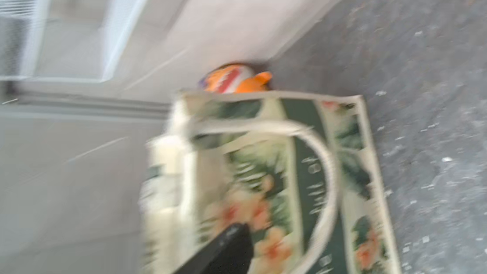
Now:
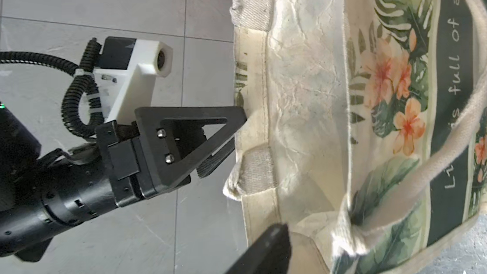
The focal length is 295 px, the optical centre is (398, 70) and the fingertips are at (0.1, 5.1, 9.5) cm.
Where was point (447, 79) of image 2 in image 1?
[309, 204]
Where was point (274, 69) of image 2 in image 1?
[184, 237]
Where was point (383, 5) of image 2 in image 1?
[237, 166]
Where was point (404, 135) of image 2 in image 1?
[269, 259]
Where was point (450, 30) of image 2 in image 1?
[306, 167]
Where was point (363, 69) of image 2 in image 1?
[210, 216]
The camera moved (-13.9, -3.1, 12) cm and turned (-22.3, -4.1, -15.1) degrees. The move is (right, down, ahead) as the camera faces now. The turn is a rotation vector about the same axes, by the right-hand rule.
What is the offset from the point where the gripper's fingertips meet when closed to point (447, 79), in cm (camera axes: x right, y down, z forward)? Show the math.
Match in image 1: (309, 204)
Lens distortion: small
With the camera's turn undone = (309, 204) rotated by (22.3, 4.1, 15.1) degrees = (323, 59)
Parallax in x = 323 - 447 = -124 px
Pixels from centre = 323 - 398 = -75 px
Depth = (focal length * move right - pixels from centre * move ahead) / parallax = (295 * (-13.9) - (-75) * 12) / (-124) = (-4100.5 - (-900)) / (-124) = -3200.5 / (-124) = 25.8 cm
Right of the camera = (x - centre x) * depth / focal length = (447 - 398) * 25.8 / 295 = 4.3 cm
Down from the camera = (y - centre y) * depth / focal length = (79 - 70) * 25.8 / 295 = 0.8 cm
From the fingertips = (right, down, depth) - fingertips = (4.3, 0.8, 25.8) - (0.1, 5.1, 9.5) = (4.2, -4.3, 16.3) cm
Is that point where the fingertips would close? no
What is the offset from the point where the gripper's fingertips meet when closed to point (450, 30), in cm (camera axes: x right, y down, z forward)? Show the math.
Match in image 1: (306, 167)
Lens distortion: small
With the camera's turn undone = (306, 167) rotated by (22.3, 4.1, 15.1) degrees = (325, 26)
Parallax in x = 325 - 450 = -125 px
Pixels from centre = 325 - 398 = -73 px
Depth = (focal length * move right - pixels from centre * move ahead) / parallax = (295 * (-13.9) - (-73) * 12) / (-125) = (-4100.5 - (-876)) / (-125) = -3224.5 / (-125) = 25.8 cm
Right of the camera: about 4.5 cm
Down from the camera: about -3.2 cm
From the fingertips = (right, down, depth) - fingertips = (4.5, -3.2, 25.8) - (0.1, 5.1, 9.5) = (4.4, -8.3, 16.3) cm
Is that point where the fingertips would close? no
